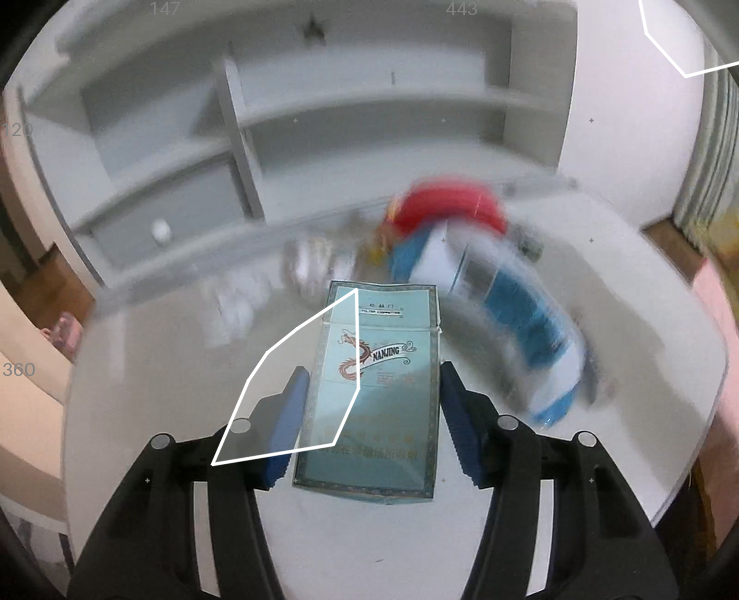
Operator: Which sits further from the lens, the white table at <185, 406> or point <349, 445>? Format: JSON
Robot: {"estimate": "white table at <185, 406>"}
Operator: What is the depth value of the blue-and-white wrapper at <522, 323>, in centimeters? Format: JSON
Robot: {"estimate_cm": 15.9}
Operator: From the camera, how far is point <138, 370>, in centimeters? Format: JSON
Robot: {"estimate_cm": 20.1}
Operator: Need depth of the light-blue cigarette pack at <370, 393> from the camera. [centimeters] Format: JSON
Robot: {"estimate_cm": 10.3}
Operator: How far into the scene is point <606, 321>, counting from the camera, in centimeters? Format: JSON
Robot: {"estimate_cm": 20.4}
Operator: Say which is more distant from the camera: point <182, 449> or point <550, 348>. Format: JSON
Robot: {"estimate": "point <550, 348>"}
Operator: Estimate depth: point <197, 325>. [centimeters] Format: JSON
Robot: {"estimate_cm": 23.4}
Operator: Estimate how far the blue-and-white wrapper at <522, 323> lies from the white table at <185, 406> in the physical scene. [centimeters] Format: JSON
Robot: {"estimate_cm": 25.6}
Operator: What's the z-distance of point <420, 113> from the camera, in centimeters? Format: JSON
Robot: {"estimate_cm": 39.6}
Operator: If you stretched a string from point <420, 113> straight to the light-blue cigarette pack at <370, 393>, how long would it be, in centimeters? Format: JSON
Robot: {"estimate_cm": 46.2}
